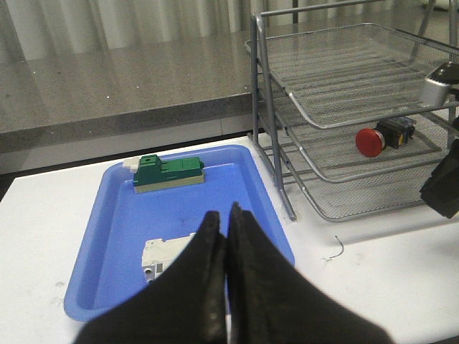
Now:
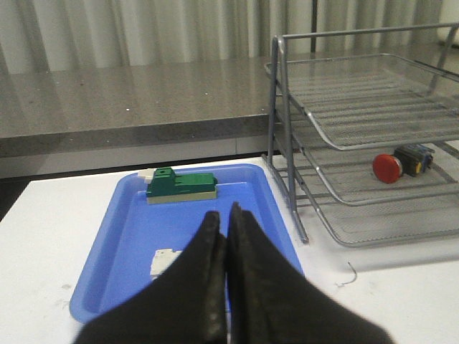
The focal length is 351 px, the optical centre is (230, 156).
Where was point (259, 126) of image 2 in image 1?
[243, 105]
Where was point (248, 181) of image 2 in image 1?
[235, 162]
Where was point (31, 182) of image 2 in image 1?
[15, 179]
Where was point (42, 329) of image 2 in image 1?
[38, 326]
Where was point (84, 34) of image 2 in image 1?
[57, 18]
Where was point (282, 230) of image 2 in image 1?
[270, 211]
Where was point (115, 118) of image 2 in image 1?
[96, 107]
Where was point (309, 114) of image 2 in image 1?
[290, 94]
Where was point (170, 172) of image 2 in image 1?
[155, 159]
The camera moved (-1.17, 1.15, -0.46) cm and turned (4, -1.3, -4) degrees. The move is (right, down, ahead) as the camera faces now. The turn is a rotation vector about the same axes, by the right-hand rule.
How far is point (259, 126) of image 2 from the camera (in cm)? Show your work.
Same point in image 1: (243, 105)
Lens distortion: small
Without the rotation = (243, 105) rotated by (-4, 1.3, 4) degrees = (254, 131)
Parallax in x = 254 - 259 = -5 px, too small to triangulate
Depth by eye ~ 72.4 cm
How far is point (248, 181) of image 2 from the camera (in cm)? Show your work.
Same point in image 1: (235, 162)
Lens distortion: small
Without the rotation = (235, 162) rotated by (-4, 1.3, 4) degrees = (242, 187)
Parallax in x = 242 - 248 = -6 px, too small to triangulate
Depth by eye ~ 64.2 cm
